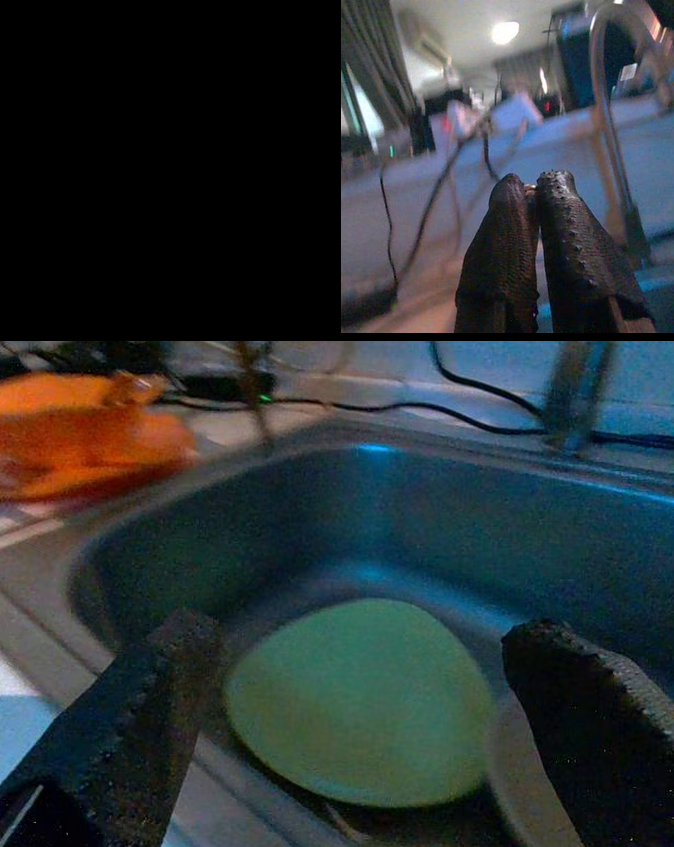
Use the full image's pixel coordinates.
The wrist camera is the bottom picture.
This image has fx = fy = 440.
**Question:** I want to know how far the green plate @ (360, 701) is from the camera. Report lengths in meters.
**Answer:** 0.373 meters

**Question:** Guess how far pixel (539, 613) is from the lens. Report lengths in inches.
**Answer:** 16.7 inches

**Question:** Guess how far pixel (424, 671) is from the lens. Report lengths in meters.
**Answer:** 0.400 meters

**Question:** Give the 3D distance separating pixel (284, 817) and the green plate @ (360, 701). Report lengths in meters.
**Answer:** 0.237 meters

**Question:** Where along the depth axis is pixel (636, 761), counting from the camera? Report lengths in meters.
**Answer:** 0.066 meters

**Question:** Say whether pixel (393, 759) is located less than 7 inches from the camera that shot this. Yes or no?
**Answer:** no

